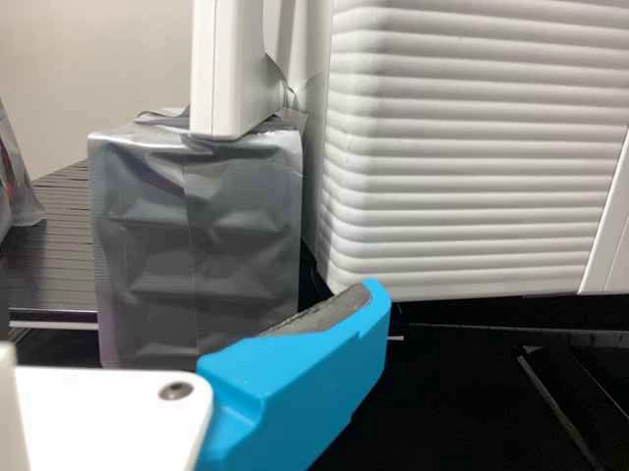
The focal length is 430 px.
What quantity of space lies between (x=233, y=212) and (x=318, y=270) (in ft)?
0.187

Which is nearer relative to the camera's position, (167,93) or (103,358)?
(103,358)

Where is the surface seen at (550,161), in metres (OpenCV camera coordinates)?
(0.101, -0.032, 0.184)

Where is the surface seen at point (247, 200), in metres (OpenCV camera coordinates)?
(-0.030, -0.016, 0.191)

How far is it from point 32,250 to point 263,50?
288mm

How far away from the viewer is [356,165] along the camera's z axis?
179 millimetres

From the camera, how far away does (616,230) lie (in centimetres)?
20.1

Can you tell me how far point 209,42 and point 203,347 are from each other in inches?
5.78

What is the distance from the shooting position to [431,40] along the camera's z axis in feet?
0.529

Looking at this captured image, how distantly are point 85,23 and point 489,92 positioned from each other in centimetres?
87.1

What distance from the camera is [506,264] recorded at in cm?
20.3

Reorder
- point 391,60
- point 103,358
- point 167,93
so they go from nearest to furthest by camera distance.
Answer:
point 391,60 → point 103,358 → point 167,93

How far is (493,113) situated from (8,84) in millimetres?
1000

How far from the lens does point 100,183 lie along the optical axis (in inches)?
7.26

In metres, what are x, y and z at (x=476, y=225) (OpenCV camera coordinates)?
(0.073, -0.005, 0.193)

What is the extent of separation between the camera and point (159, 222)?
19.3cm

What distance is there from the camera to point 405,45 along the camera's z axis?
0.528 feet

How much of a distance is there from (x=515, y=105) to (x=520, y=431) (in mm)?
246

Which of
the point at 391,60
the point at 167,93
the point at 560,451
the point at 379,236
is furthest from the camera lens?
the point at 167,93

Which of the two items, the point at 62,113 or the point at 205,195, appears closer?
the point at 205,195

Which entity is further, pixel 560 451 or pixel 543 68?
pixel 560 451

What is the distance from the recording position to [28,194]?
0.424 meters

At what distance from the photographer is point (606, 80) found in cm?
17.4
